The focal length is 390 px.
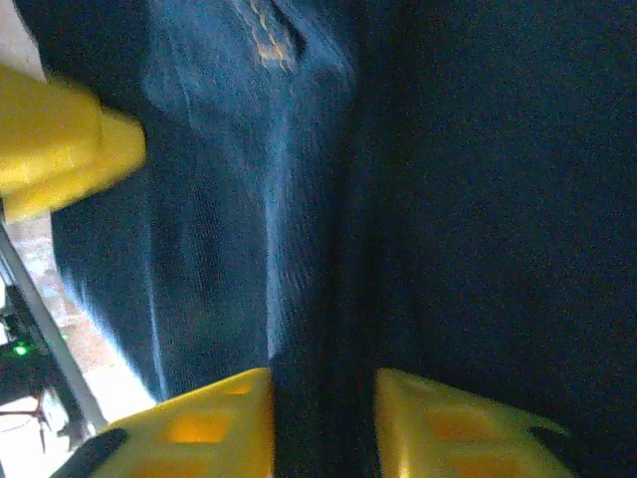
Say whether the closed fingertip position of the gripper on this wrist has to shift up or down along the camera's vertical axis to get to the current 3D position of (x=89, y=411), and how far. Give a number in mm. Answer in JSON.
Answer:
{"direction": "down", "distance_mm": 110}

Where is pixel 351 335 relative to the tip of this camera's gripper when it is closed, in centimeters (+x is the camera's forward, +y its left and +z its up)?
(0.1, -0.6, 1.2)

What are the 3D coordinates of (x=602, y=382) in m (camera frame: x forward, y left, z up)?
(0.070, -0.051, -0.025)

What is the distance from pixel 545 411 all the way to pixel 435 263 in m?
0.036

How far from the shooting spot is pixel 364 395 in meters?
0.092

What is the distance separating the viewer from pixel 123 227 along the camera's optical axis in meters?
0.167

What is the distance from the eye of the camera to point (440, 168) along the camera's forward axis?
0.275 feet

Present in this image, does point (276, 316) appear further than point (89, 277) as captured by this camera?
No

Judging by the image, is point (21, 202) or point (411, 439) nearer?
point (411, 439)

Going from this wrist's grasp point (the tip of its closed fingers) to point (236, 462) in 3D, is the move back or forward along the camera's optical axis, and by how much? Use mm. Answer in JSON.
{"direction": "back", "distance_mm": 37}

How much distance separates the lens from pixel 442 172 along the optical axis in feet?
0.274

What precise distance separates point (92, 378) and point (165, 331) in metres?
0.226

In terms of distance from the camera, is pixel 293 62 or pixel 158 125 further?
pixel 158 125

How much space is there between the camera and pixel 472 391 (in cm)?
8.4

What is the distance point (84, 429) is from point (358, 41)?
0.409m

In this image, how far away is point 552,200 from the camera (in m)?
0.071

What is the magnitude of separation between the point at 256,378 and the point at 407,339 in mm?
35

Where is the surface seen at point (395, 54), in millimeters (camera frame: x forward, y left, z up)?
(82, -16, 40)

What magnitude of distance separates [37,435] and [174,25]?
1.622 ft

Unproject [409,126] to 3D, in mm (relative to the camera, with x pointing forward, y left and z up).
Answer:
(86, -20, 26)

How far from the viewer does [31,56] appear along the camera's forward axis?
0.913ft

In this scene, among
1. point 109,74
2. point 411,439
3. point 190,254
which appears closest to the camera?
point 411,439

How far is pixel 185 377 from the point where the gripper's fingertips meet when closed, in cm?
6.5

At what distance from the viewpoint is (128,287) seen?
0.546ft

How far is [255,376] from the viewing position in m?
0.084

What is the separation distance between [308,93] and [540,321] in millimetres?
72

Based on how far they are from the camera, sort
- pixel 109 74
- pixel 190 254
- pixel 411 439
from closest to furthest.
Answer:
pixel 411 439 < pixel 190 254 < pixel 109 74
